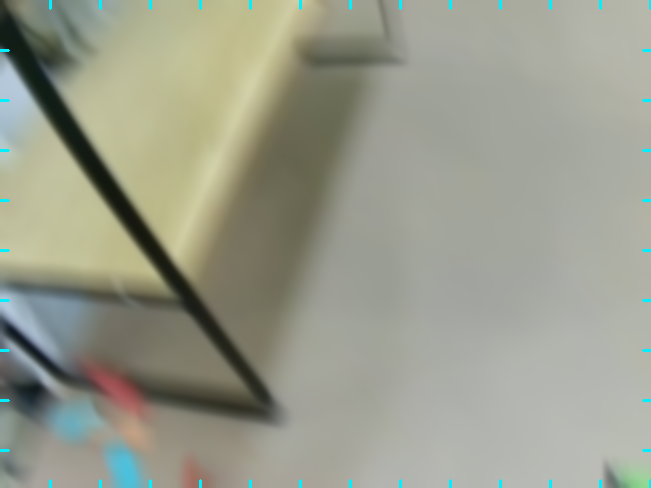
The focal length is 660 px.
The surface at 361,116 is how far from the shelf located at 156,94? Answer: 232 millimeters.
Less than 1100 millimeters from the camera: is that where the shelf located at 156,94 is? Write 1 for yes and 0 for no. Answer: 1
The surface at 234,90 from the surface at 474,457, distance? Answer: 284 millimeters.
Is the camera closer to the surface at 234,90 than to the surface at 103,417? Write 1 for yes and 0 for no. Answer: 1
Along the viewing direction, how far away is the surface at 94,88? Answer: 477 millimeters.
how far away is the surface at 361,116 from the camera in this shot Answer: 624 millimeters.
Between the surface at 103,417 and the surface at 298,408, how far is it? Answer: 163 millimeters.
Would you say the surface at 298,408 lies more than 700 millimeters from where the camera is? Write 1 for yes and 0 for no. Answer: 0
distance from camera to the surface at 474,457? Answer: 402 millimeters.
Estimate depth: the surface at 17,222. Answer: 407 millimeters.
